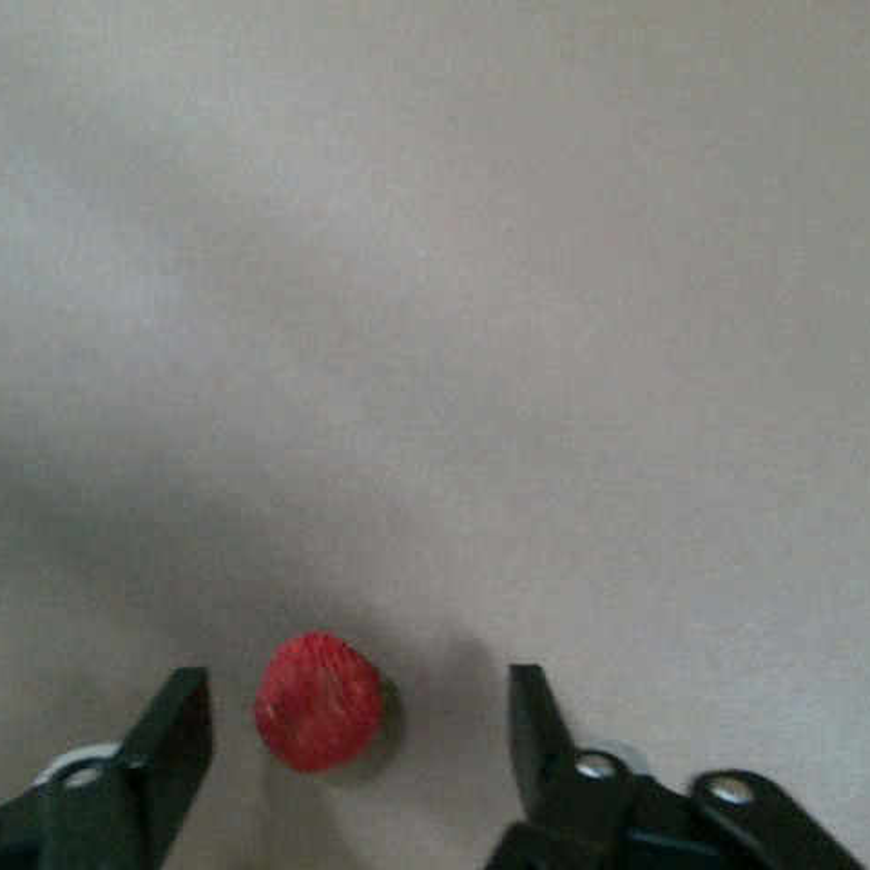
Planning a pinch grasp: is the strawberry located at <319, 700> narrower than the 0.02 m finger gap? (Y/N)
N.

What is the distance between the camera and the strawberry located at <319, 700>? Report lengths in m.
Its depth is about 0.166 m.

